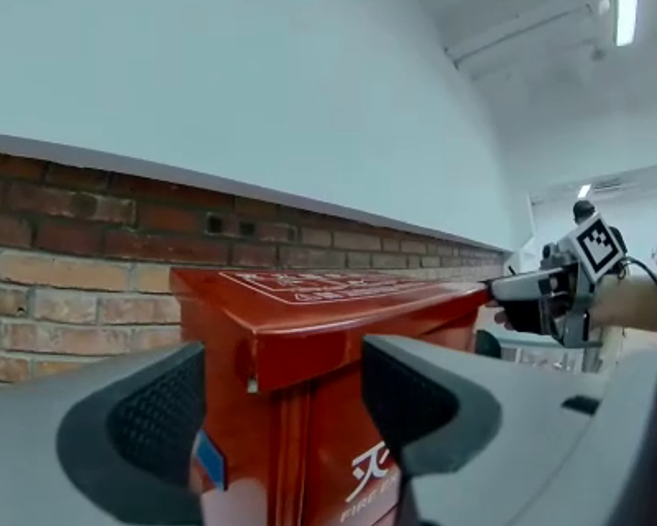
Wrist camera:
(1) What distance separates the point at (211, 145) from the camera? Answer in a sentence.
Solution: The distance from the camera to the point at (211, 145) comes out to 316 millimetres.
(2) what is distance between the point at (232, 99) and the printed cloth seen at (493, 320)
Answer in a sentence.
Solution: I don't see the printed cloth anywhere in the frame.
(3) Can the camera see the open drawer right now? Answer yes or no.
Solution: no
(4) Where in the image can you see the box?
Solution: (304, 357)
